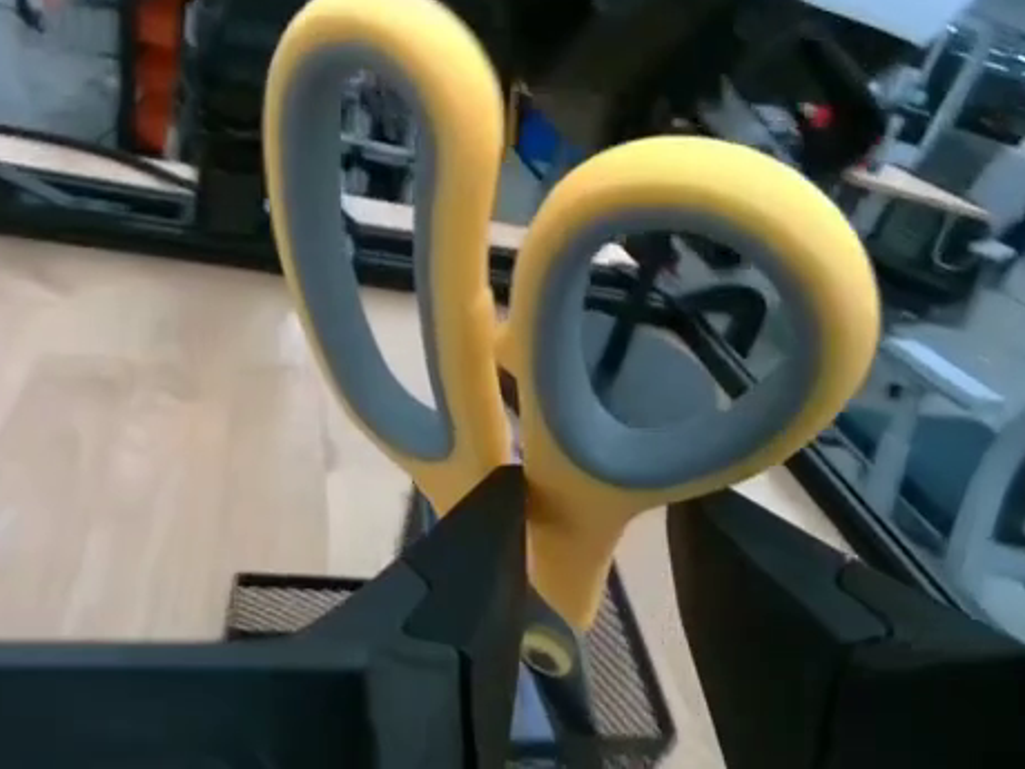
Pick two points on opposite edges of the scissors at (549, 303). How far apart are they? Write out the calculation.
Physical size ≈ 7.4 cm
Edge pixels: (283, 37), (729, 483)
Size in pixels = √((729 − 283)² + (483 − 37)²) = 631 px
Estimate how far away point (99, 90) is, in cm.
261.5
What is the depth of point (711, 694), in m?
0.086
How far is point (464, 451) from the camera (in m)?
0.106
